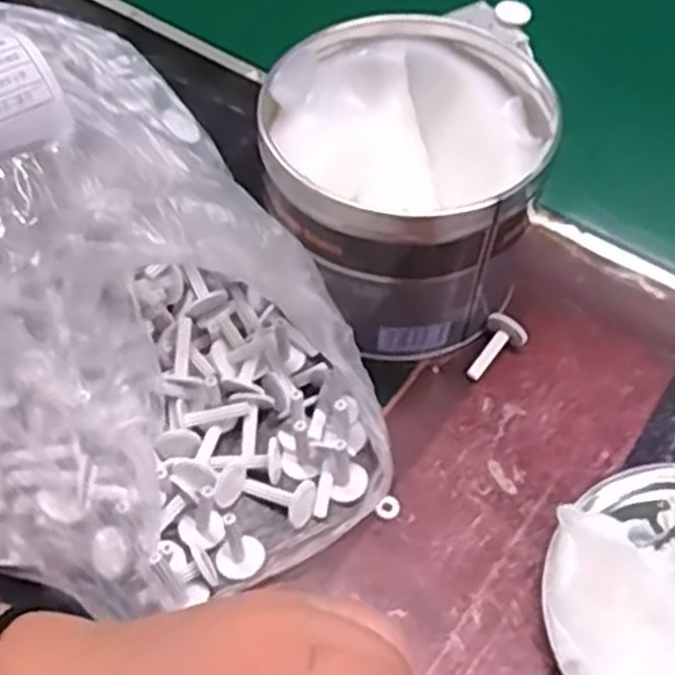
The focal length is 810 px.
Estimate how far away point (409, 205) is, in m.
0.337
